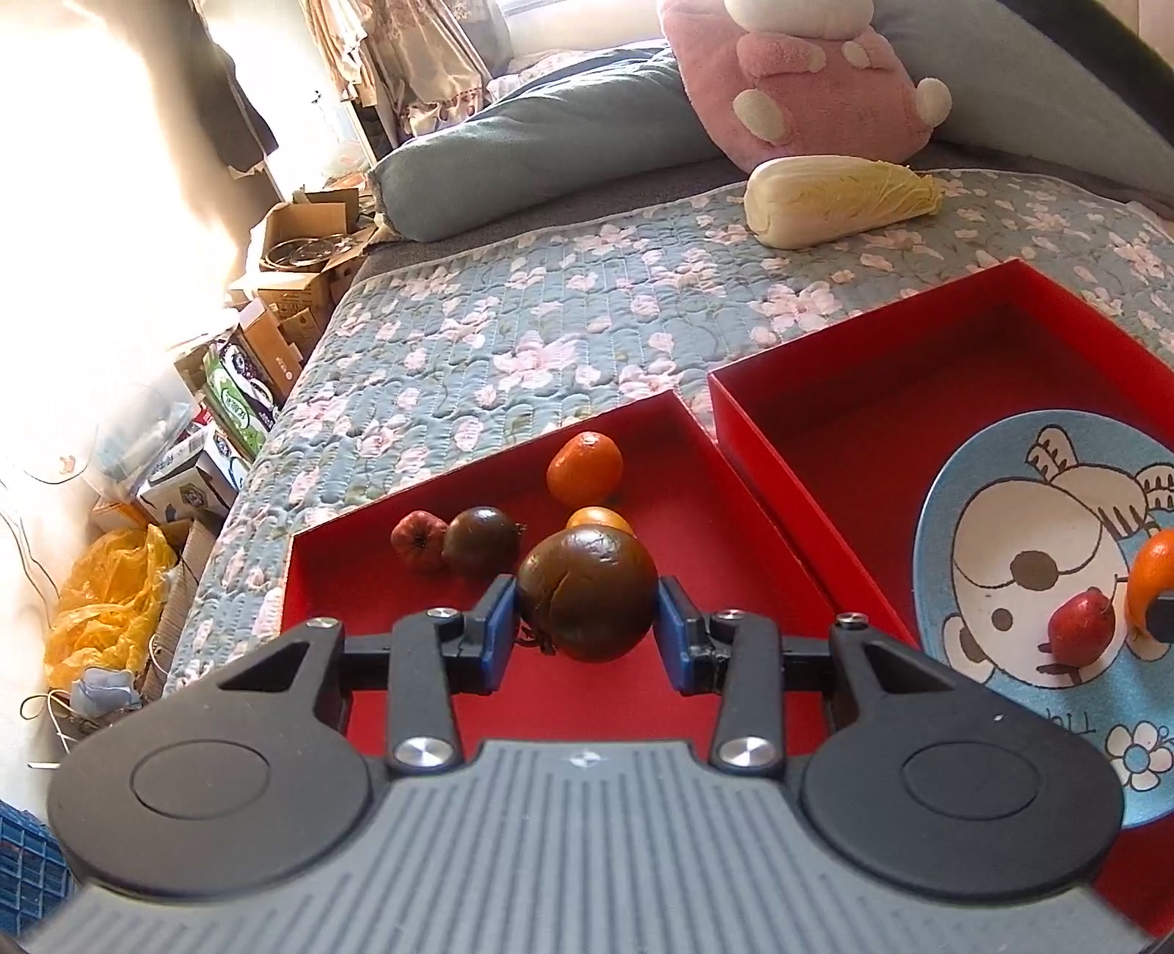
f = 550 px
[request] Depth of the dark brown tomato at (587,595) from the viewer?
[reply] 13.5 centimeters
[request] Which one is more in the foreground, the small red fruit at (417,541) or the pink plush toy at (799,80)?
[reply] The small red fruit
[request] closest to cam between the grey pillow at (529,169) and the napa cabbage at (837,197)?
[reply] The napa cabbage
[request] Tell me how wide the dark brown tomato at (587,595) is.
[reply] 3.6 centimeters
